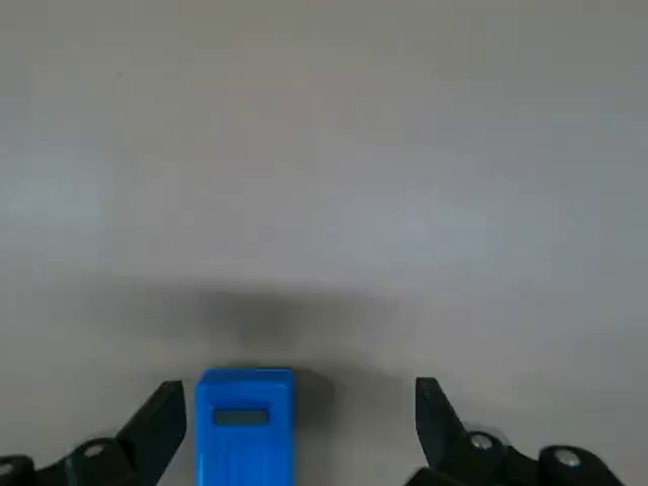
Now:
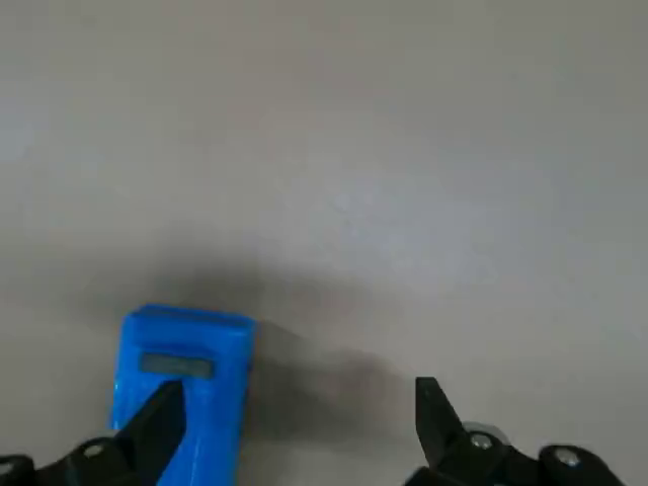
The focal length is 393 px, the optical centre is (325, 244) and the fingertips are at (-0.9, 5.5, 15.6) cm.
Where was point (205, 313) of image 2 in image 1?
[254, 369]
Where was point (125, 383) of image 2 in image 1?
[204, 438]
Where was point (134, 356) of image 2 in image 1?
[207, 414]
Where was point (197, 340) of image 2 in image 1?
[252, 394]
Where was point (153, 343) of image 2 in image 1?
[220, 401]
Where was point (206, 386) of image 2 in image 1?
[264, 429]
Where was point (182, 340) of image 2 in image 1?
[241, 396]
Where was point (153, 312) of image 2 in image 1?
[216, 376]
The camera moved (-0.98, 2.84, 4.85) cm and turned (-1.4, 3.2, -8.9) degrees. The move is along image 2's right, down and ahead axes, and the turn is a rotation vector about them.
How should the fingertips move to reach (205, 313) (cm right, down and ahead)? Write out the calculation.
Match in image 1: (254, 369)
Lens distortion: small
Corrected for the turn = (254, 369) rotated by (1.4, -3.2, 8.9) degrees = (214, 346)
Parallax in y = 346 − 313 = 33 px
Pixels from centre = 346 − 244 = 102 px
Depth = (focal length × move down − pixels from centre × move ahead) / parallax = (393 × 2.84 − 102 × 4.85) / 33 = (1116.12 − 494.7) / 33 = 621.42 / 33 = 18.8 cm
Right of the camera = (x − centre x) × depth / focal length = (205 − 325) × 18.8 / 393 = -5.7 cm
Down from the camera = (y − centre y) × depth / focal length = (313 − 244) × 18.8 / 393 = 3.3 cm
Offset = (right, down, depth) − fingertips = (-5.7, 3.3, 18.8) − (-0.9, 5.5, 15.6) = (-4.8, -2.2, 3.2) cm
Is that point where the fingertips would close? no
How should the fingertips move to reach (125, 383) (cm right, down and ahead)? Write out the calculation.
Match in image 1: (204, 438)
Lens distortion: small
Corrected for the turn = (204, 438) rotated by (1.4, -3.2, 8.9) degrees = (153, 407)
Parallax in x = 153 − 125 = 28 px
Pixels from centre = 153 − 325 = -172 px
Depth = (focal length × move right − pixels from centre × move ahead) / parallax = (393 × (-0.98) − (-172) × 4.85) / 28 = (-385.14 − (-834.2)) / 28 = 449.06 / 28 = 16.0 cm
Right of the camera = (x − centre x) × depth / focal length = (125 − 325) × 16.0 / 393 = -8.1 cm
Down from the camera = (y − centre y) × depth / focal length = (383 − 244) × 16.0 / 393 = 5.7 cm
Offset = (right, down, depth) − fingertips = (-8.1, 5.7, 16.0) − (-0.9, 5.5, 15.6) = (-7.2, 0.2, 0.4) cm
Is that point where the fingertips would close? no
